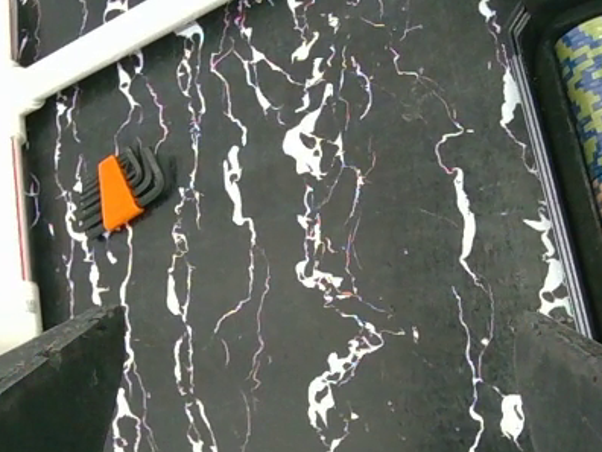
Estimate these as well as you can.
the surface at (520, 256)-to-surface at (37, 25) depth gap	9 inches
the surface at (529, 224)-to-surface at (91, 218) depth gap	6 inches
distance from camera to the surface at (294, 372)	15 inches
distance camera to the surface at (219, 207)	17 inches
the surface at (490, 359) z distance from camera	13 inches
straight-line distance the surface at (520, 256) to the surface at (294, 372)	6 inches
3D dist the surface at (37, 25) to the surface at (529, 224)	17 inches
